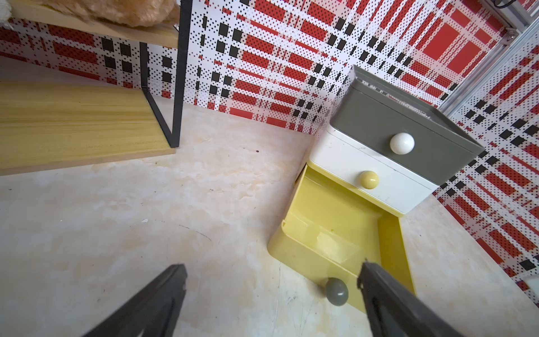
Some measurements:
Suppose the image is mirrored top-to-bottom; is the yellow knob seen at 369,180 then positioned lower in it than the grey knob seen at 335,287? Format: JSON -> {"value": "yes"}
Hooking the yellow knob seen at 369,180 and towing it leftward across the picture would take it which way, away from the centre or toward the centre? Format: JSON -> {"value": "toward the centre"}
